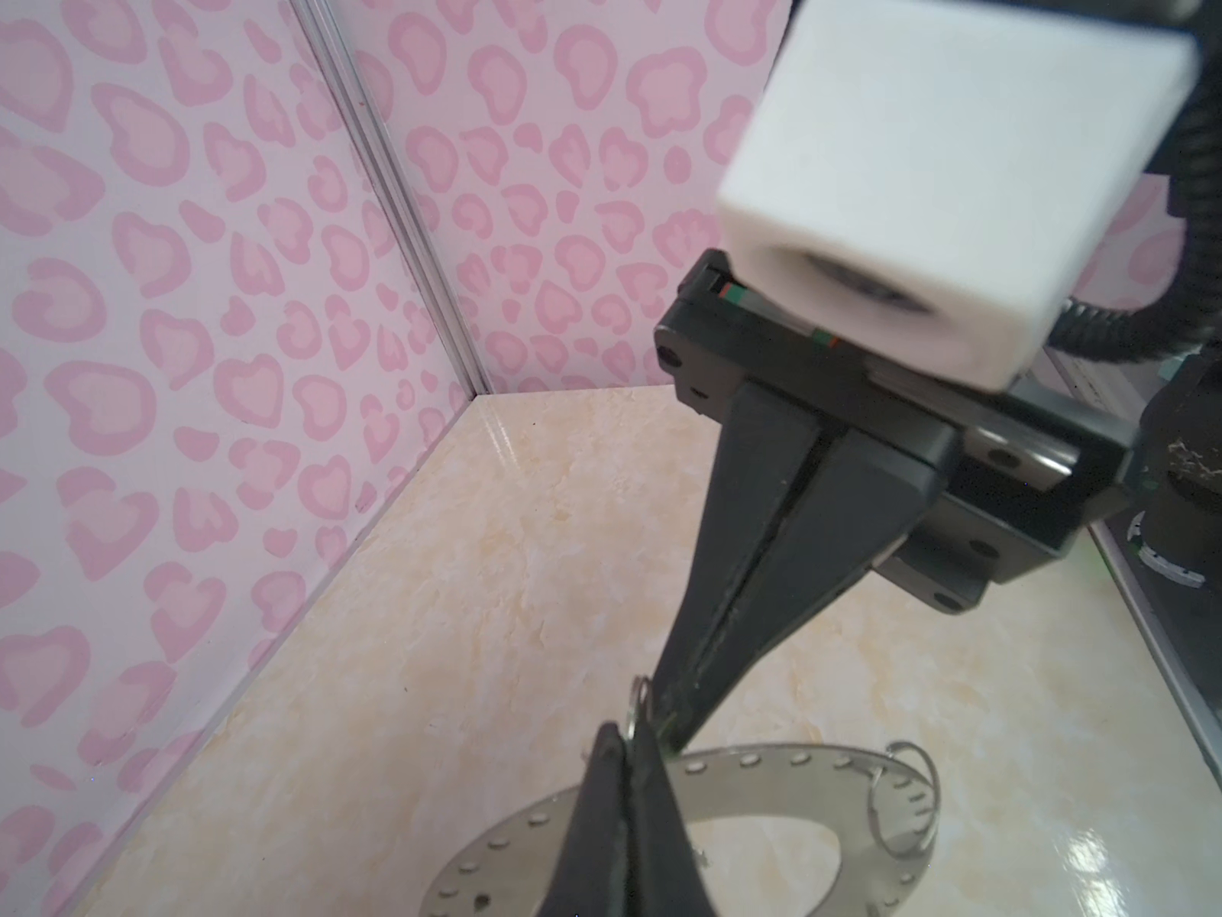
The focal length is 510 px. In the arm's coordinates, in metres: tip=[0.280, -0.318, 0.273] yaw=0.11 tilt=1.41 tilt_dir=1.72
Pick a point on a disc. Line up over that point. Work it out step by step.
Disc: at (899, 795)
Where the gripper would land: below the picture
Gap right in the picture ≈ 0.050 m
Gap up in the picture ≈ -0.002 m
Picture right, in the arm's axes = (cos(yaw), sin(yaw)) = (cos(0.11), sin(0.11)) = (0.994, 0.110)
Picture up, in the arm's axes = (-sin(yaw), cos(yaw)) = (-0.110, 0.994)
Move = gap right × picture right + gap up × picture up = 0.050 × (0.994, 0.110) + (-0.002) × (-0.110, 0.994) = (0.050, 0.004) m
Target = tip + move = (0.280, -0.318) + (0.050, 0.004) = (0.330, -0.314) m
Distance to move = √(0.050² + 0.004²) = 0.050 m
Lined up already (within 0.02 m)? 0.050 ≥ 0.02, so no
